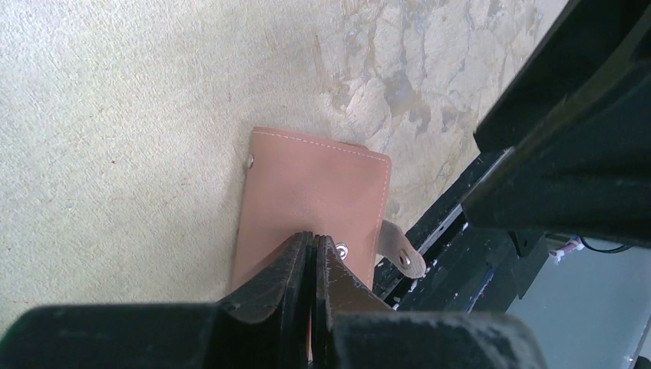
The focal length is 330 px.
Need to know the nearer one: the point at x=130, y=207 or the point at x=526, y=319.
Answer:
the point at x=130, y=207
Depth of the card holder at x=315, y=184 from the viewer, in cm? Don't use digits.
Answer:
fifteen centimetres
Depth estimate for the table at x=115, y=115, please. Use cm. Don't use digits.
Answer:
thirteen centimetres
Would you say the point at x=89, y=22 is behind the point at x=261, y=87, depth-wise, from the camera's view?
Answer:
nope
